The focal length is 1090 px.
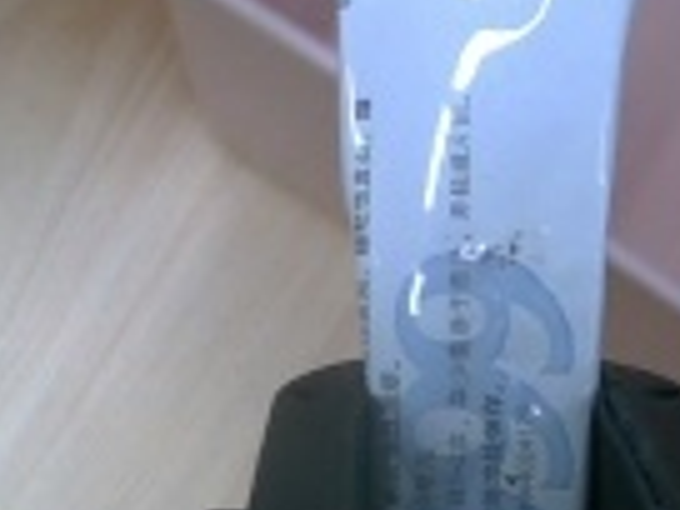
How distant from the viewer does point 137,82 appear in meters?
0.289

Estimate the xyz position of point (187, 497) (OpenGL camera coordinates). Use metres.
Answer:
(-0.039, -0.063, -0.277)

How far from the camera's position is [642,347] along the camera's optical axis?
0.648ft

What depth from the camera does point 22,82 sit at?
0.940 feet

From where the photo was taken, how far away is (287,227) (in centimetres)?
28.8

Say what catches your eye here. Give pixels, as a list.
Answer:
- tube [477, 237]

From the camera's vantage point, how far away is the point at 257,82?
7.76 inches

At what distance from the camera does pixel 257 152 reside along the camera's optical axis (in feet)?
0.858

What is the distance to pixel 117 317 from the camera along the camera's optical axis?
0.924 ft

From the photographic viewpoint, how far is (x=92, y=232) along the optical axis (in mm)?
284

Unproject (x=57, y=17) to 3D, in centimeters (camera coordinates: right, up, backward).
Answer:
(-7.2, 6.0, -28.9)
